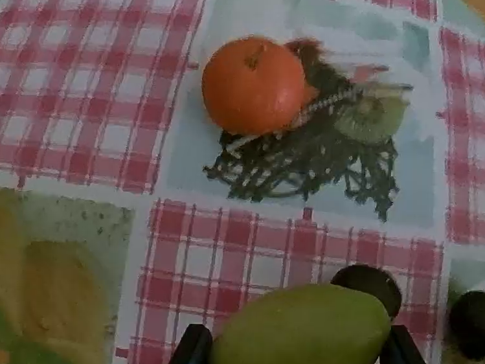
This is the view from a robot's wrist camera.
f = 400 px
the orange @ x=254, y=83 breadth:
39 mm.
